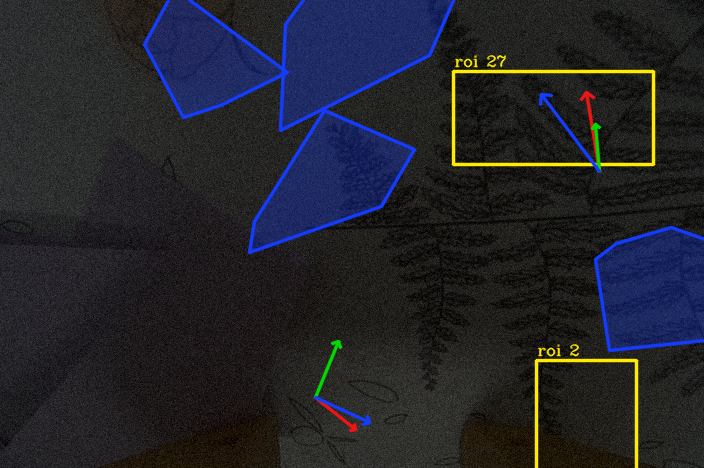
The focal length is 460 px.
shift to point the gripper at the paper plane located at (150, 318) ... Left by 1.5 inches / up by 1.2 inches.
